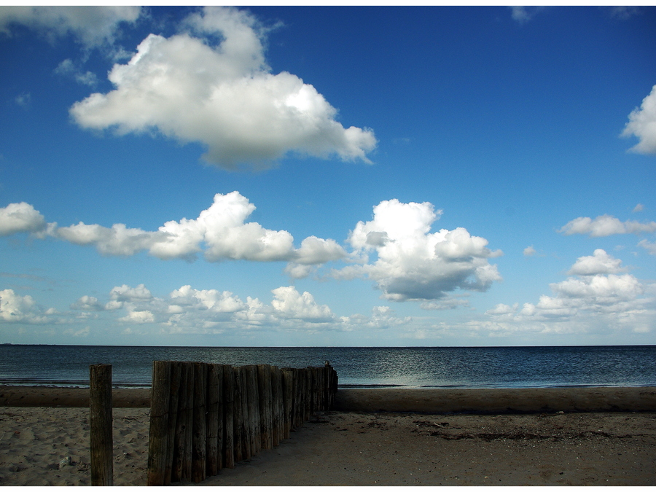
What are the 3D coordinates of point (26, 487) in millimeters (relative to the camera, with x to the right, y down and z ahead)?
(-3911, 3135, 5846)

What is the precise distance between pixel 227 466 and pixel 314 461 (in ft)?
5.29

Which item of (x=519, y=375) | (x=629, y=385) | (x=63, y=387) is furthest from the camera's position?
(x=519, y=375)

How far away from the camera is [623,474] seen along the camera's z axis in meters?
7.21

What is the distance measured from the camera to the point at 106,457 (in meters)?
4.88

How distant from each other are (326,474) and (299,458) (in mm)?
1047

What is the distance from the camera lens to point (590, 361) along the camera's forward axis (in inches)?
2130

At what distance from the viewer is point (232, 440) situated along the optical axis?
6.90 m

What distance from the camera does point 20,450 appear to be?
748 cm

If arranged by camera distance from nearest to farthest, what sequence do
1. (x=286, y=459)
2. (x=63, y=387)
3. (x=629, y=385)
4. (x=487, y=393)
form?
(x=286, y=459) < (x=487, y=393) < (x=63, y=387) < (x=629, y=385)

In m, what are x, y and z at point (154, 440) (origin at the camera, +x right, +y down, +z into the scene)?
(-2.19, 2.46, 5.71)

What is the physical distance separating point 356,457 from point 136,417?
6.08m

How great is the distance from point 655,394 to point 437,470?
13964 mm

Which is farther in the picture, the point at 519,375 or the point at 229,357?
the point at 229,357

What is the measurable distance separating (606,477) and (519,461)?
132 cm

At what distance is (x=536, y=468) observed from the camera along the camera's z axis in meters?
7.49

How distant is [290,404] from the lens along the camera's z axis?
9582 millimetres

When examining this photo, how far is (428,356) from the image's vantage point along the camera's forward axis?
3094 inches

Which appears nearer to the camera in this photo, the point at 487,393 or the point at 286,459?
the point at 286,459

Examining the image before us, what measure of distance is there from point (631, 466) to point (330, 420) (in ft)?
21.1

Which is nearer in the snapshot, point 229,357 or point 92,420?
point 92,420

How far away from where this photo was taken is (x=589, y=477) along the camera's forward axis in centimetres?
705

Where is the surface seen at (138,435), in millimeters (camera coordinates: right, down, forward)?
(-3705, 3702, 8835)
